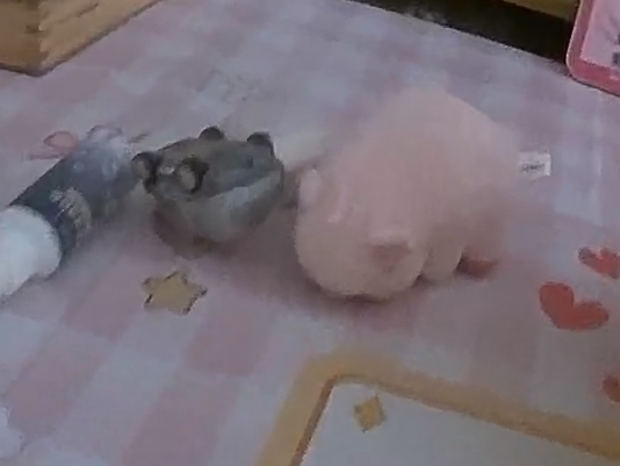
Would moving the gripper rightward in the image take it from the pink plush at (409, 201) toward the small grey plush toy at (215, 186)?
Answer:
No
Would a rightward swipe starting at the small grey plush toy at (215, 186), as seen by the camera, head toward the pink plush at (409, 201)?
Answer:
Yes
